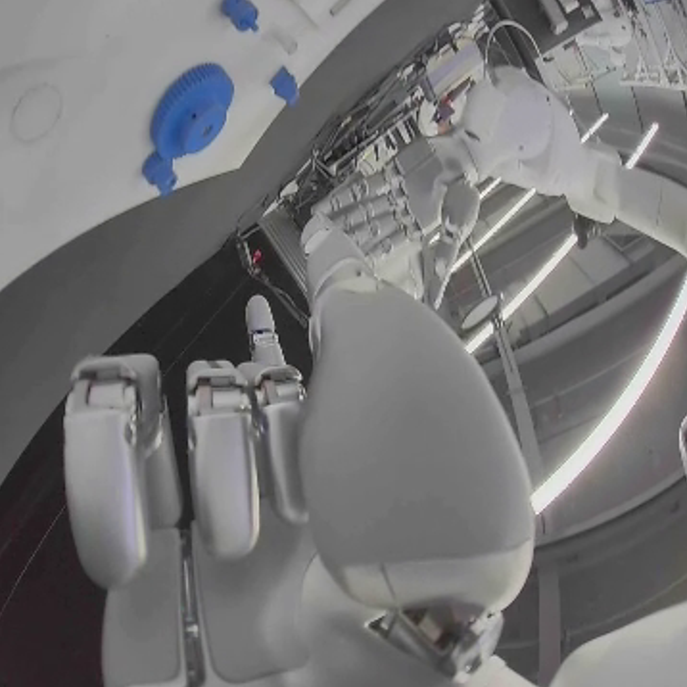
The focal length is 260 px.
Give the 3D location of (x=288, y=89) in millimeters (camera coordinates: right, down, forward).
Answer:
(-45, -176, 178)

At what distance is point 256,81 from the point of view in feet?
0.52

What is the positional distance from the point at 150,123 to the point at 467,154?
287 mm

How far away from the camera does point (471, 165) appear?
237 millimetres

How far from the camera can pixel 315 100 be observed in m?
0.30

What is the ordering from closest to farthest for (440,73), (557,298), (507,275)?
(440,73) → (557,298) → (507,275)

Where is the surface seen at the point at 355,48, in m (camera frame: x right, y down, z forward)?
(0.021, -0.289, 0.238)

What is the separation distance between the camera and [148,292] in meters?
0.34

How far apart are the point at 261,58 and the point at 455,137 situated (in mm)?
207

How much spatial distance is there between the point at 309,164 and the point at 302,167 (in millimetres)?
36

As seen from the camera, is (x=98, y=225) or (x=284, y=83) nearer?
(x=98, y=225)

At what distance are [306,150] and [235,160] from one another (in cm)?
31.8

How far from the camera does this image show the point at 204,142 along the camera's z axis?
0.14 metres

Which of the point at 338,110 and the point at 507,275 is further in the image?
the point at 507,275

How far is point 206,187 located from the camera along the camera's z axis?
0.26 meters

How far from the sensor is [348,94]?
389 millimetres

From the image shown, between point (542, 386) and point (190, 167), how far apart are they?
361.7 cm

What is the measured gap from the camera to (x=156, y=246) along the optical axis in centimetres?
25.5

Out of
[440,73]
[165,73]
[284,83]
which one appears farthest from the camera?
[440,73]

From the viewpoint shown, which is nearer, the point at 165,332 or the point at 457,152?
the point at 457,152

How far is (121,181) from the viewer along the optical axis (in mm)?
117

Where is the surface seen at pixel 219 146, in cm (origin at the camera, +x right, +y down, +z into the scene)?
(-11.7, -15.2, 20.2)

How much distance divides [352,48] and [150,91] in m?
0.26
